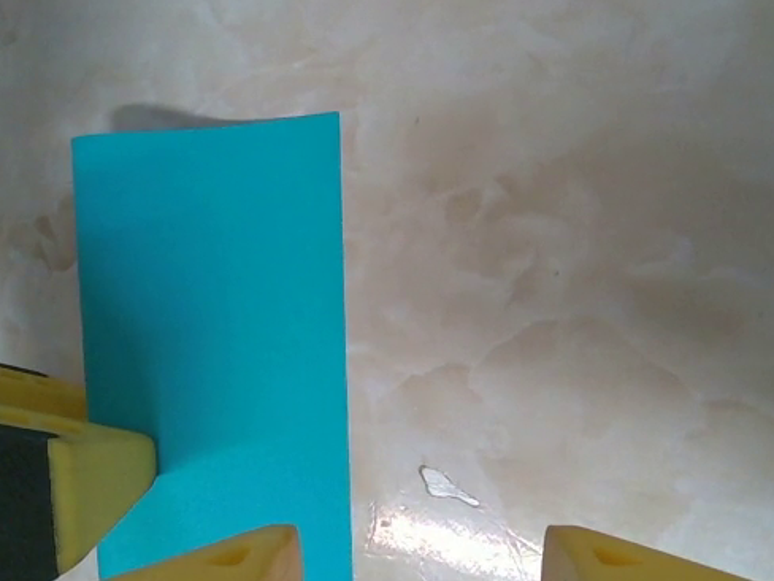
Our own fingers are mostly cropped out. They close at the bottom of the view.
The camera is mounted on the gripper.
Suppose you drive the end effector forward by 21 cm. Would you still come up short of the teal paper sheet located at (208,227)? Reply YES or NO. NO
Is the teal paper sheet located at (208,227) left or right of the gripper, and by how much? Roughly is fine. That's 6 cm to the left.
